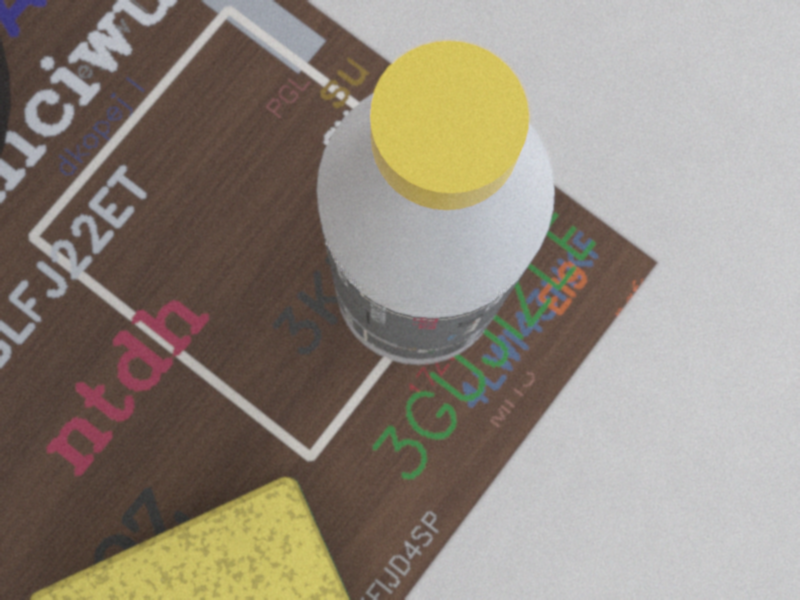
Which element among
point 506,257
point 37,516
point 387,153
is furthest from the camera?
point 37,516

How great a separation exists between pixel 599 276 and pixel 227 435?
136 mm

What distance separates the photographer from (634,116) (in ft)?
4.269

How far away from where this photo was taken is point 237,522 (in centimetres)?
33.6

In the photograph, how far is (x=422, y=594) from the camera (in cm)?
120.5

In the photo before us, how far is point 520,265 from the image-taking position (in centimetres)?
25.6

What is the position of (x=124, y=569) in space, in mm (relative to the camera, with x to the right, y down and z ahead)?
(-82, 81, 333)

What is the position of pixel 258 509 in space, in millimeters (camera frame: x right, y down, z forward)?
(-43, 63, 337)

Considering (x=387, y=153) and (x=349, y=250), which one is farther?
(x=349, y=250)

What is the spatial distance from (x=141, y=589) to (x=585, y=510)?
0.946 m

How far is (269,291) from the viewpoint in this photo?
37.6 centimetres

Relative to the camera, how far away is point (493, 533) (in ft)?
3.995

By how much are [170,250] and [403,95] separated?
18.7 centimetres

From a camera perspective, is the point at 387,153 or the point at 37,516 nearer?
the point at 387,153

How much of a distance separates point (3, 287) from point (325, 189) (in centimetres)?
16.8

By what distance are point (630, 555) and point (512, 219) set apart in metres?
1.045

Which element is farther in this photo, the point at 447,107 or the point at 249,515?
the point at 249,515

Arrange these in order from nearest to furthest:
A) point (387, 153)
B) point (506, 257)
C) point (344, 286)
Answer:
point (387, 153)
point (506, 257)
point (344, 286)

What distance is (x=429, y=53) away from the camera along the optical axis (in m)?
0.211

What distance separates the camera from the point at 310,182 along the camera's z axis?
0.383m

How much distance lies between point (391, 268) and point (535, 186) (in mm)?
37

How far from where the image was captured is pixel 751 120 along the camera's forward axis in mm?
1303

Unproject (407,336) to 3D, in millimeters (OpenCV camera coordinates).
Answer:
(2, 10, 309)
